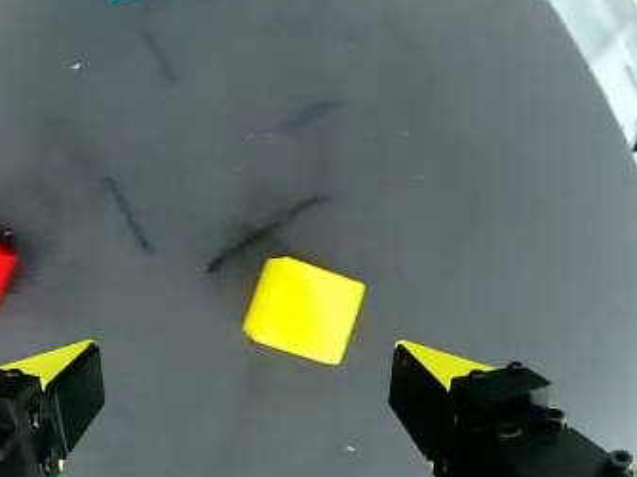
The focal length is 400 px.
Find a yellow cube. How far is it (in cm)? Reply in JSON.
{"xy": [301, 314], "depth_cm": 12.8}
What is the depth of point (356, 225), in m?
0.169
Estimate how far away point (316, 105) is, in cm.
17.6
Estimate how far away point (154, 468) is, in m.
0.138
